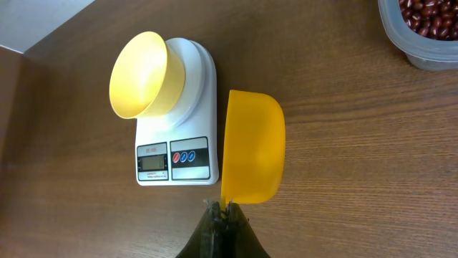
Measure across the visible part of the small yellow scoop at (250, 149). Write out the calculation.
Physical size ≈ 2.7 cm
Opposite edges: (224, 148), (284, 152)
Apparent size = √((284 − 224)² + (152 − 148)²) = 60 px
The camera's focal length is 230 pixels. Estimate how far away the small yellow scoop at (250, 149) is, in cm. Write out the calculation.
Distance = focal length × physical size / apparent size = 230 × 2.7 / 60 = 10.3 cm
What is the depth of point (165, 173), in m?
0.337
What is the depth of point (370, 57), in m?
0.240
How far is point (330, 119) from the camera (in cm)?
24.8
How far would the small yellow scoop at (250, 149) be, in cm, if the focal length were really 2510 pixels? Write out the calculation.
Distance = focal length × physical size / apparent size = 2510 × 2.7 / 60 = 113.0 cm
